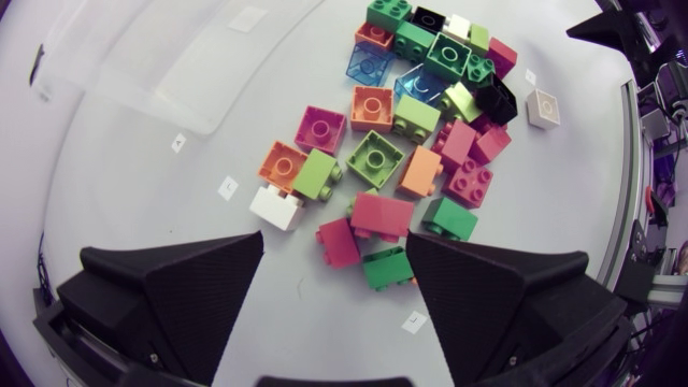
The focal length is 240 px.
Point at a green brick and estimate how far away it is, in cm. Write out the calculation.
Location: (373, 161)
Edges: (358, 146), (391, 172)
Span in pixels = √((391 - 358)² + (172 - 146)²) = 42 px
Physical span ≈ 3.3 cm
Distance from the camera = focal length · physical span / span in pixels = 240 · 3.3 / 42 = 18.9 cm
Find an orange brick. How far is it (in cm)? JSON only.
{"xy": [424, 167], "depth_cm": 15.9}
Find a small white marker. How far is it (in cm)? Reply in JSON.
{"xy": [416, 318], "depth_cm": 16.9}
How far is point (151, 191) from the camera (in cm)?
21.3
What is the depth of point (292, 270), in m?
0.186
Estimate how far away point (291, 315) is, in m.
0.180
